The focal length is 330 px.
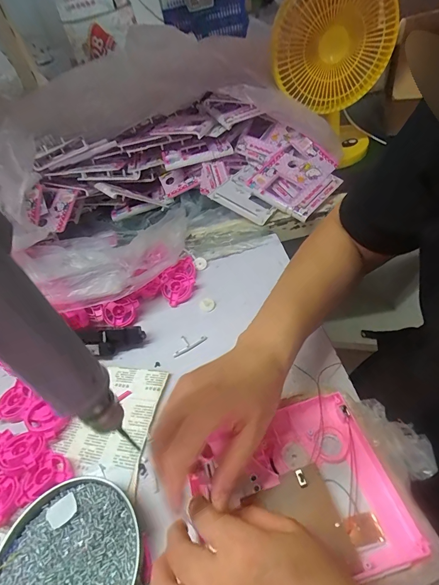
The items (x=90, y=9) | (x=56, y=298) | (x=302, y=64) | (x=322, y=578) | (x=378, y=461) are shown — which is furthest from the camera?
(x=90, y=9)

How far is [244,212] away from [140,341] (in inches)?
12.10

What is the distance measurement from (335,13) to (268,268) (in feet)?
1.433

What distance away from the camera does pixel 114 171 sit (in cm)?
66.1

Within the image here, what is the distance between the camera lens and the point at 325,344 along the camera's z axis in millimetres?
399

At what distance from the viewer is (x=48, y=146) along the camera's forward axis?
72.5 centimetres

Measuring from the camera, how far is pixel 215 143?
67.9 cm

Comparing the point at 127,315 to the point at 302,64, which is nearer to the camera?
the point at 127,315

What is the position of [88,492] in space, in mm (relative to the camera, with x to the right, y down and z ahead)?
(-129, 198, 324)

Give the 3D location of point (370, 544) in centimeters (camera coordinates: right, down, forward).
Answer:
(11.5, 19.2, 25.0)

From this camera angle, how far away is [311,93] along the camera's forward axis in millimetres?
625

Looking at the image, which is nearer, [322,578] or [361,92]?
[322,578]

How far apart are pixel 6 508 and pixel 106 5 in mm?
1858

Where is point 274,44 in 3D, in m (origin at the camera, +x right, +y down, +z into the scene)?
(0.097, -0.436, 0.577)

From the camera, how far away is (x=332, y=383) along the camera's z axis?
1.231ft

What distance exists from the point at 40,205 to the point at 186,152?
307 mm

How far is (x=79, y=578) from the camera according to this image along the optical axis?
0.285m

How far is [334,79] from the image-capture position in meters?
0.615

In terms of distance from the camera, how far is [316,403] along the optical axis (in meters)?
0.328

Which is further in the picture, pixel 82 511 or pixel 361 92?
pixel 361 92

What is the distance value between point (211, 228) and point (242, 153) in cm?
19.1

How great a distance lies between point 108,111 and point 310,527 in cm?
80.5

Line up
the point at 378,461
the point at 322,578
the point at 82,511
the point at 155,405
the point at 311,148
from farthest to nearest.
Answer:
the point at 311,148 > the point at 155,405 > the point at 82,511 > the point at 378,461 > the point at 322,578
